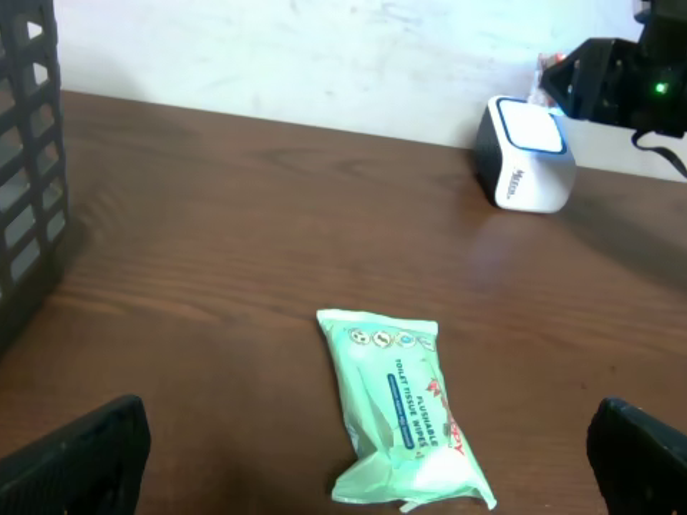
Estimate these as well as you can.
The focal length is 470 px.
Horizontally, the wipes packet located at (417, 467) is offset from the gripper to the right.
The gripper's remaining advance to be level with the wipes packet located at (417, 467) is 9.0 centimetres.
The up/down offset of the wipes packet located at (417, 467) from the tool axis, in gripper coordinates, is 12.2 centimetres down.
